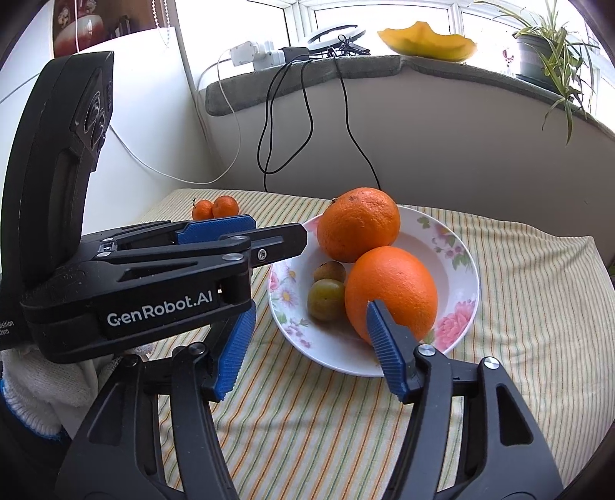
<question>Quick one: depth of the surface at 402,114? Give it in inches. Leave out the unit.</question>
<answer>12.9</answer>
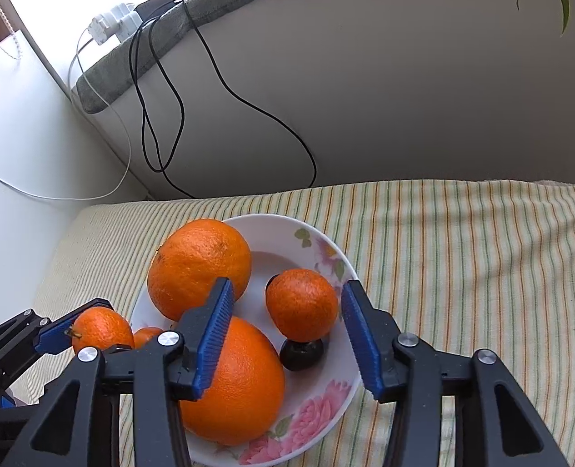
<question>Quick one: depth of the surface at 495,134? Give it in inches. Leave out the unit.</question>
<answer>10.9</answer>
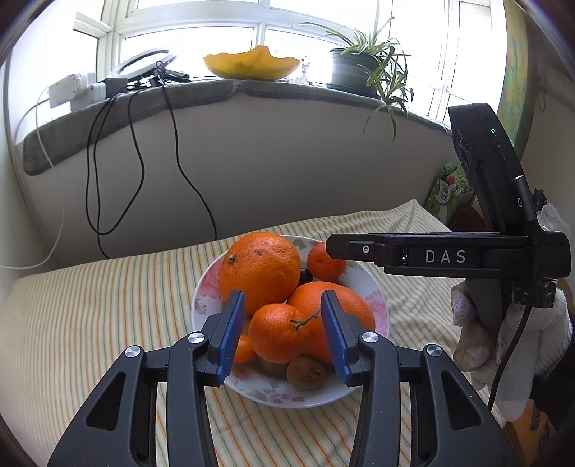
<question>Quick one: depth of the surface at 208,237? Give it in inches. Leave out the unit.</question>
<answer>17.8</answer>
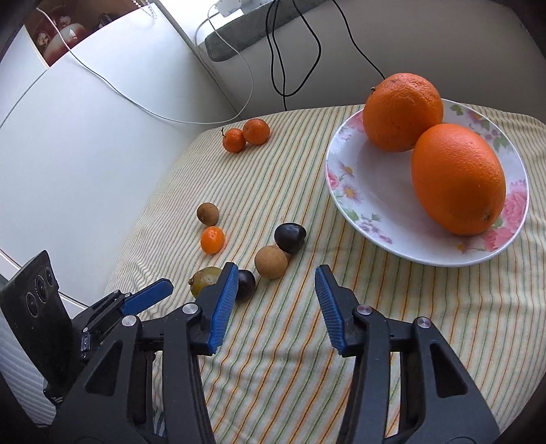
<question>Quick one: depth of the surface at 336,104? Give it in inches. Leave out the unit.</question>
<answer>15.7</answer>
